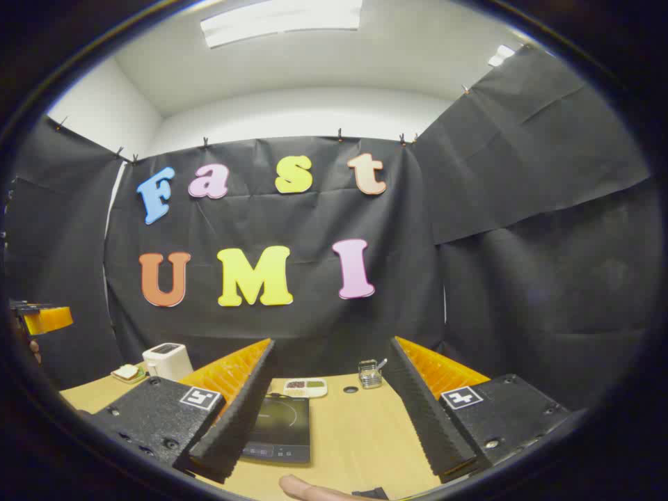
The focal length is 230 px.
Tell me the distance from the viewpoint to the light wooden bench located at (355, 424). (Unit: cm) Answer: About 42.8 cm.
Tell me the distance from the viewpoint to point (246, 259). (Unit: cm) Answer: About 103.1 cm.
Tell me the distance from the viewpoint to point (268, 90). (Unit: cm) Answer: About 153.3 cm.
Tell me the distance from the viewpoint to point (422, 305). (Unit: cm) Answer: About 98.3 cm.
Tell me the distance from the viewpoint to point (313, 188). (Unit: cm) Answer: About 117.8 cm.
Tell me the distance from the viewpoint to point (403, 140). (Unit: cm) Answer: About 130.6 cm.
